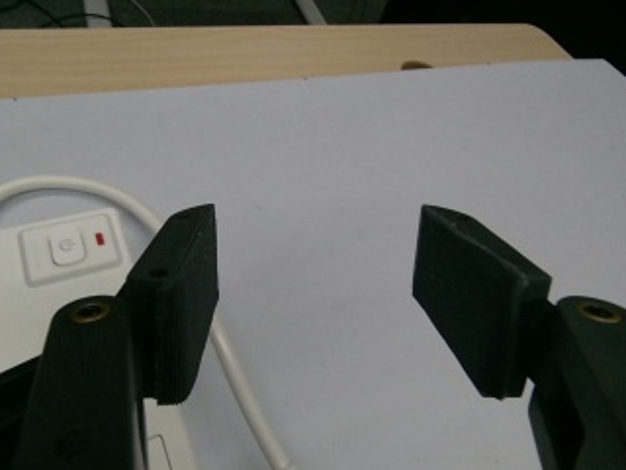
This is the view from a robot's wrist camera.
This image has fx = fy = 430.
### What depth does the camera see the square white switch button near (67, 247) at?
179 millimetres

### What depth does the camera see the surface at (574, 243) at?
316 millimetres

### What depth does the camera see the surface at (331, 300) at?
233 millimetres

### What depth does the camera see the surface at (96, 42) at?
318 millimetres

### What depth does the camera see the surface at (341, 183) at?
283 millimetres

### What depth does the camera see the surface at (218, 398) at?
190 millimetres

